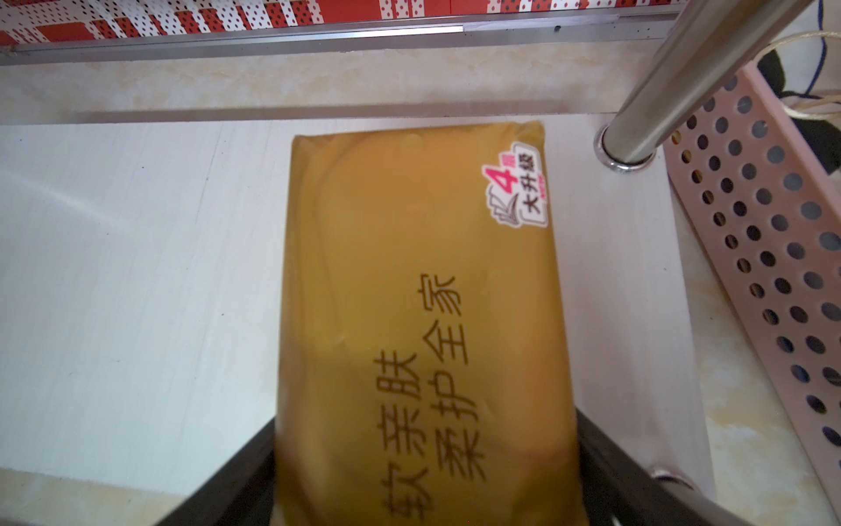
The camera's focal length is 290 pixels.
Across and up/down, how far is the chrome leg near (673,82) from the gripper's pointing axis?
Right: 9.7 cm; up: 9.4 cm
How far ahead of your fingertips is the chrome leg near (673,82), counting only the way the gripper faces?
7.0 cm
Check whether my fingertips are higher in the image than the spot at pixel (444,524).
Yes
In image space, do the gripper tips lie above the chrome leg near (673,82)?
No
